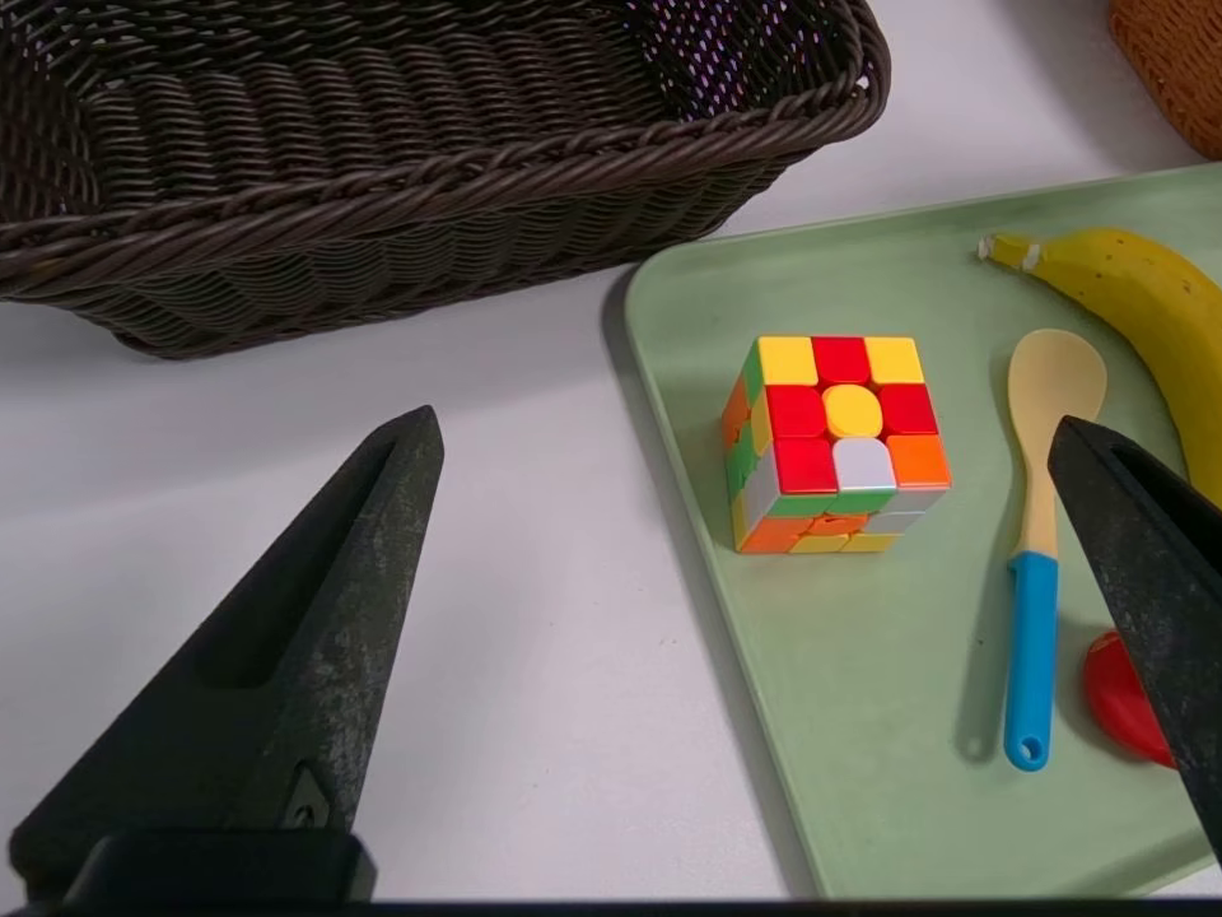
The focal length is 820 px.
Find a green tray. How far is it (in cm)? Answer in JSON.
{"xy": [870, 632], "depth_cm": 28.5}
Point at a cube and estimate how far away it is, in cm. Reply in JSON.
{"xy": [830, 431], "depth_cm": 25.1}
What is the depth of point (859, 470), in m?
0.247
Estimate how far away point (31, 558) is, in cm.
25.5
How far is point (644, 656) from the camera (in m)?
0.271
